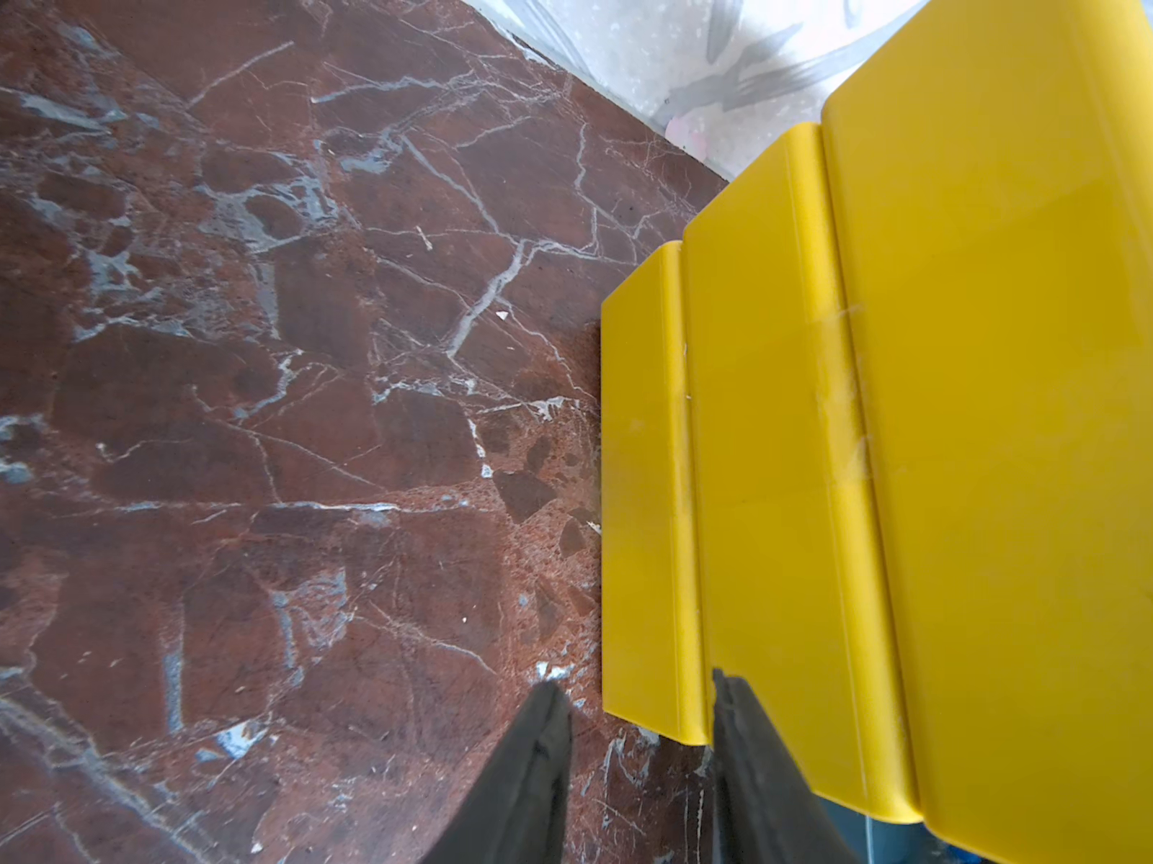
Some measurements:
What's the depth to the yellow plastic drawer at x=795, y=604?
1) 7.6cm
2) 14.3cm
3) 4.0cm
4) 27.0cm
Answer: 2) 14.3cm
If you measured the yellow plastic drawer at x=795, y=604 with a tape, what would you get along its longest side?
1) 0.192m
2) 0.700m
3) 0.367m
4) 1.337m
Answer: 1) 0.192m
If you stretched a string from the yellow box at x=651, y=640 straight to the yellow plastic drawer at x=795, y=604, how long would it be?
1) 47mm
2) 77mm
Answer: 2) 77mm
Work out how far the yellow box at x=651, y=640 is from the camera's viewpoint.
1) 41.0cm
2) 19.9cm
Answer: 2) 19.9cm
